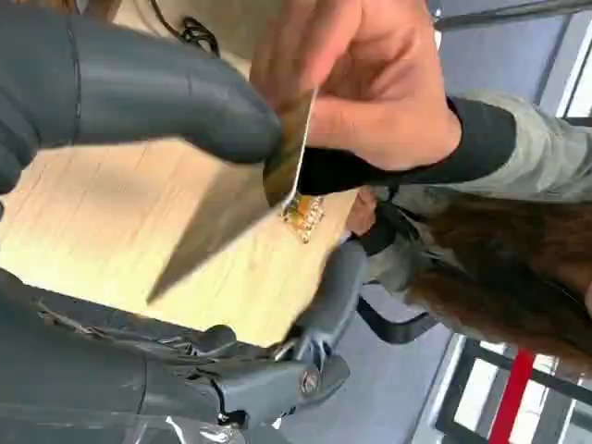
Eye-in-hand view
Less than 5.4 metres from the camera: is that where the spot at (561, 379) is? Yes
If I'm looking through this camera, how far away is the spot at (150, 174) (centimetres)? Estimated at 37.4 centimetres.
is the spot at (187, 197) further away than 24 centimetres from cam Yes
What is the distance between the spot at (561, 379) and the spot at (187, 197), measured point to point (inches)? About 125.5 inches apart.
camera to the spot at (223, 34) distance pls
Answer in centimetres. Its depth is about 39.9 centimetres.
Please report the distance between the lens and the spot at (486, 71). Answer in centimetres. About 257.3 centimetres from the camera.
